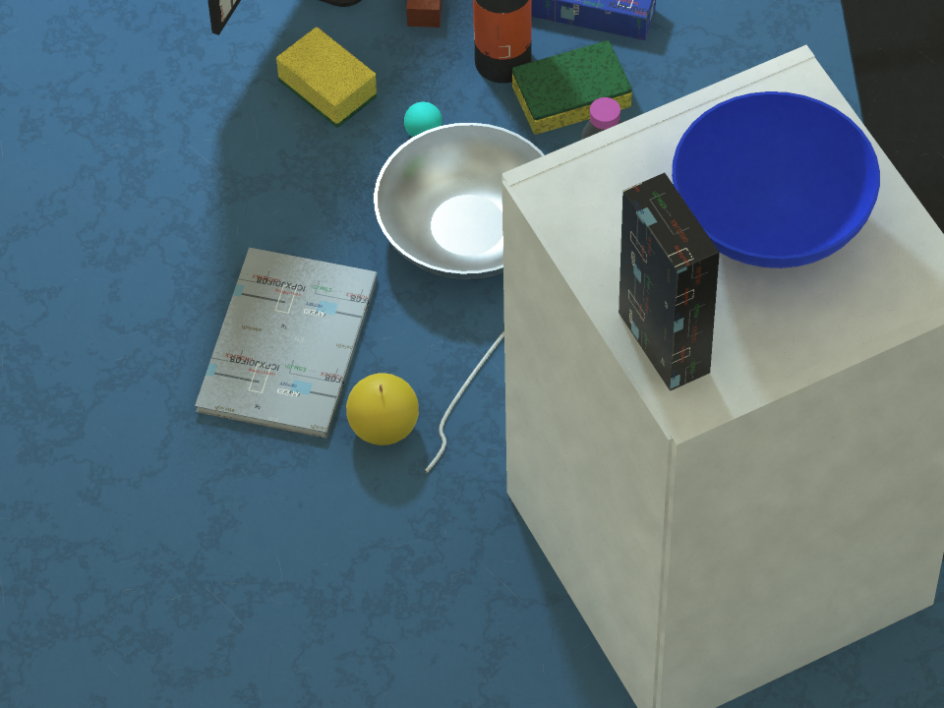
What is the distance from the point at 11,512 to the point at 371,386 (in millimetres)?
368

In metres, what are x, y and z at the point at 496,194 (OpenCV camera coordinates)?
(0.025, -0.163, 3.417)

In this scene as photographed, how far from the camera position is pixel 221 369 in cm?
329.7

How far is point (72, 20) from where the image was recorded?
11.675 ft

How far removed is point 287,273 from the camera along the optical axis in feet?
11.02

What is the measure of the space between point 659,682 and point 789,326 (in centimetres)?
43.5

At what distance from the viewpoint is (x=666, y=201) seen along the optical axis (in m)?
2.58

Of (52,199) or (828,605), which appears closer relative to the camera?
(828,605)

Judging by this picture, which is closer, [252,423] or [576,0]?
[252,423]

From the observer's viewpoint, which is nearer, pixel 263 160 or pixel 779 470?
pixel 779 470

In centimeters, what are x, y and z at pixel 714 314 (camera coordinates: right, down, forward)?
(19.0, -3.1, 262.4)

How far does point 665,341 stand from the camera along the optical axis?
2644 mm

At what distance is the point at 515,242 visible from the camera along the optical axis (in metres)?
2.84

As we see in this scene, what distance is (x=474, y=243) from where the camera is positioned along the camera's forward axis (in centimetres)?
338.4

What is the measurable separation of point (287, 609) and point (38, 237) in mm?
509

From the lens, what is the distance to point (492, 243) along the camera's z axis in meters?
3.38

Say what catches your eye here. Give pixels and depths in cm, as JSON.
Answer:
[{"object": "sponge", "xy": [326, 77], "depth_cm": 346.0}, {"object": "book", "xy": [286, 342], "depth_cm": 331.3}]

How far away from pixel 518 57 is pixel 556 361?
0.68 m
